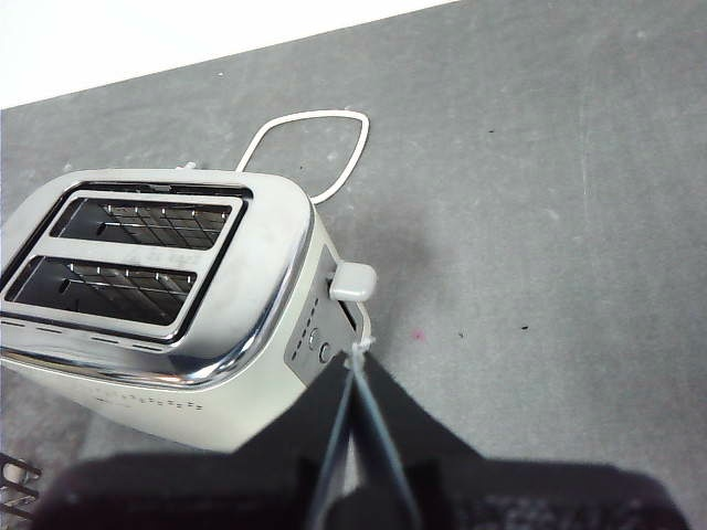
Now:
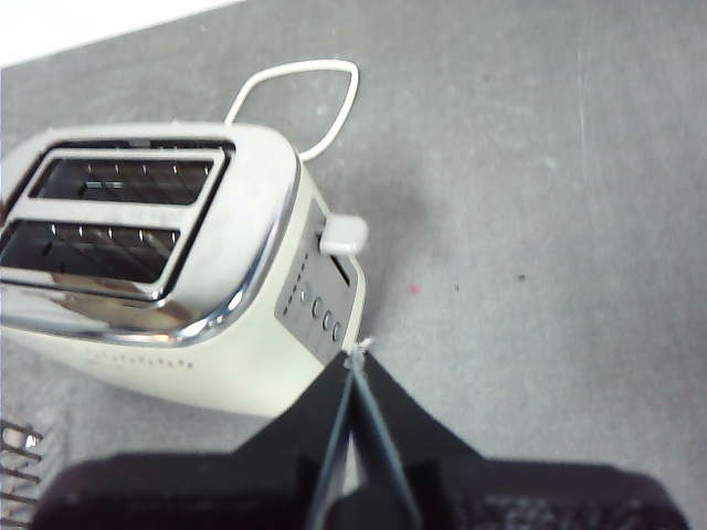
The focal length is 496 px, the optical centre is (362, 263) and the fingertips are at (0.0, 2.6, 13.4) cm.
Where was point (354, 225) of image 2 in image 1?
[362, 272]
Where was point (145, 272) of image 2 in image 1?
[159, 313]
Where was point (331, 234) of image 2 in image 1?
[341, 281]
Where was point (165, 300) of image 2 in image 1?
[178, 343]
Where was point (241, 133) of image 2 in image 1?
[259, 181]
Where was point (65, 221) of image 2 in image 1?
[84, 259]
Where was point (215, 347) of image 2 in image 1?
[225, 390]
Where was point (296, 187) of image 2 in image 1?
[310, 234]
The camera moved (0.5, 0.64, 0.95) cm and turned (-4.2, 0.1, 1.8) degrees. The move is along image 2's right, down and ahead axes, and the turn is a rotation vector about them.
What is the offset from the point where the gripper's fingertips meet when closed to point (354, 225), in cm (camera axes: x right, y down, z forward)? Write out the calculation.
Match in image 1: (362, 272)
Lens distortion: small
With the camera's turn undone = (362, 272) rotated by (4.2, -0.1, -1.8) degrees = (361, 236)
Disparity in y = 236 − 225 = 11 px
Pixels from centre = 236 − 263 = -27 px
Depth = (focal length × move down − pixels from centre × move ahead) / disparity = (496 × 0.64 − (-27) × 0.95) / 11 = (317.44 − (-25.65)) / 11 = 343.09 / 11 = 31.2 cm
Right of the camera = (x − centre x) × depth / focal length = (354 − 362) × 31.2 / 496 = -0.5 cm
Down from the camera = (y − centre y) × depth / focal length = (225 − 263) × 31.2 / 496 = -2.4 cm
Offset = (right, down, depth) − fingertips = (-0.5, -2.4, 31.2) − (0.0, 2.6, 13.4) = (-0.5, -5.0, 17.8) cm
Between the fingers? no
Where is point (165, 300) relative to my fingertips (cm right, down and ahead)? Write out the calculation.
Match in image 1: (178, 343)
Lens distortion: small
With the camera's turn undone = (178, 343) rotated by (4.2, -0.1, -1.8) degrees = (181, 312)
Disparity in x = 181 − 165 = 16 px
Pixels from centre = 181 − 362 = -181 px
Depth = (focal length × move right − pixels from centre × move ahead) / disparity = (496 × 0.5 − (-181) × 0.95) / 16 = (248 − (-171.95)) / 16 = 419.95 / 16 = 26.2 cm
Right of the camera = (x − centre x) × depth / focal length = (165 − 362) × 26.2 / 496 = -10.4 cm
Down from the camera = (y − centre y) × depth / focal length = (300 − 263) × 26.2 / 496 = 2.0 cm
Offset = (right, down, depth) − fingertips = (-10.4, 2.0, 26.2) − (0.0, 2.6, 13.4) = (-10.4, -0.6, 12.8) cm
Between the fingers? no
